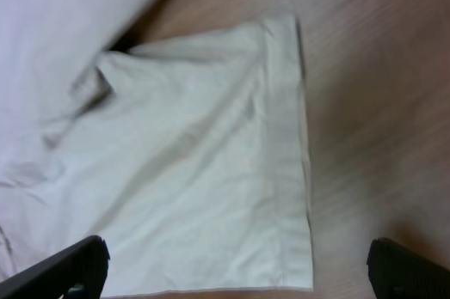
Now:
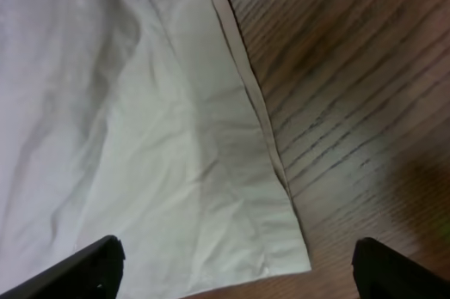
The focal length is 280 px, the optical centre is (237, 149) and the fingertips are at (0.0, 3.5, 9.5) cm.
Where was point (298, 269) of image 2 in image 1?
[304, 285]
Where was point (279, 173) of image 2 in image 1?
[308, 215]
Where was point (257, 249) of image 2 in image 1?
[279, 264]
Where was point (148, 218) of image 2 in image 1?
[209, 225]
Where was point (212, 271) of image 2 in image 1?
[242, 273]
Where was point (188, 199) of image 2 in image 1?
[242, 218]
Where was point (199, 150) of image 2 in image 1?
[260, 189]
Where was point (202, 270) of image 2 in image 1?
[235, 271]
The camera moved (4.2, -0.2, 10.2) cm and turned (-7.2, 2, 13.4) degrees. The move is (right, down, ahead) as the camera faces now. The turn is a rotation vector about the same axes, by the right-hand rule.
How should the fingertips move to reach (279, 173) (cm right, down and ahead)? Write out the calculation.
Match in image 1: (308, 215)
Lens distortion: small
With the camera's turn undone = (308, 215) rotated by (7.2, -2, -13.4) degrees = (306, 162)
Shift in x = 306 - 279 = 27 px
Pixels from centre = 306 - 237 = 69 px
Depth = (focal length * move right - pixels from centre * move ahead) / shift = (280 * 4.2 - 69 * 10.2) / 27 = (1176 - 703.8) / 27 = 472.2 / 27 = 17.5 cm
Right of the camera = (x - centre x) * depth / focal length = (279 - 237) * 17.5 / 280 = 2.6 cm
Down from the camera = (y - centre y) * depth / focal length = (173 - 149) * 17.5 / 280 = 1.5 cm
Offset = (right, down, depth) - fingertips = (2.6, 1.5, 17.5) - (0.0, 3.5, 9.5) = (2.6, -2.0, 8.0) cm
Is that point where the fingertips would close? no
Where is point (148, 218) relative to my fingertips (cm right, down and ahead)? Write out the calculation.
Match in image 1: (209, 225)
Lens distortion: small
With the camera's turn undone = (209, 225) rotated by (7.2, -2, -13.4) degrees = (214, 194)
Shift in x = 214 - 148 = 66 px
Pixels from centre = 214 - 237 = -23 px
Depth = (focal length * move right - pixels from centre * move ahead) / shift = (280 * 4.2 - (-23) * 10.2) / 66 = (1176 - (-234.6)) / 66 = 1410.6 / 66 = 21.4 cm
Right of the camera = (x - centre x) * depth / focal length = (148 - 237) * 21.4 / 280 = -6.8 cm
Down from the camera = (y - centre y) * depth / focal length = (218 - 149) * 21.4 / 280 = 5.3 cm
Offset = (right, down, depth) - fingertips = (-6.8, 5.3, 21.4) - (0.0, 3.5, 9.5) = (-6.8, 1.8, 11.9) cm
Is that point where the fingertips would close? no
